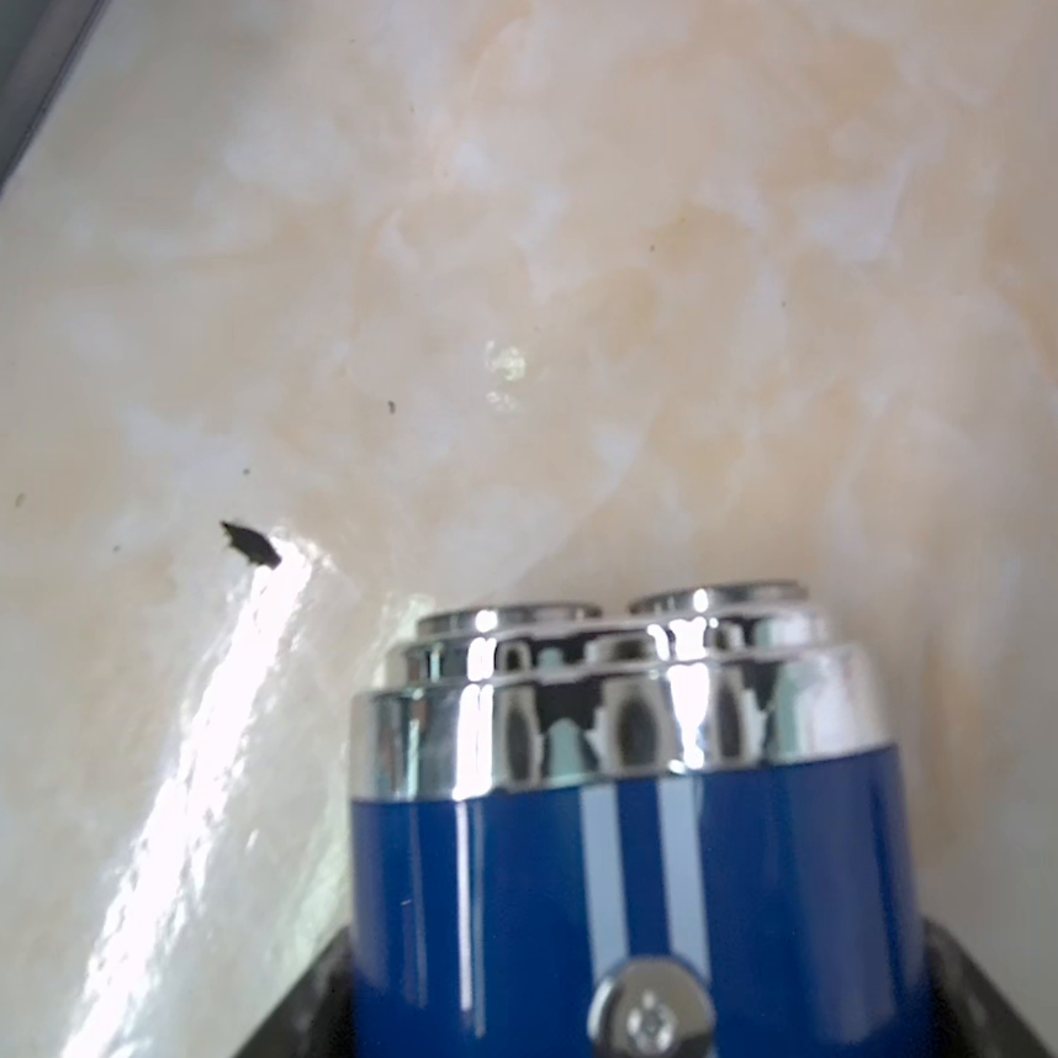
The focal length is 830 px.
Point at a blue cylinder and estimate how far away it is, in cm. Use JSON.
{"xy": [645, 971], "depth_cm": 6.2}
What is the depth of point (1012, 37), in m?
0.131
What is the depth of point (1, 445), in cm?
11.2
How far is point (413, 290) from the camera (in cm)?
11.8
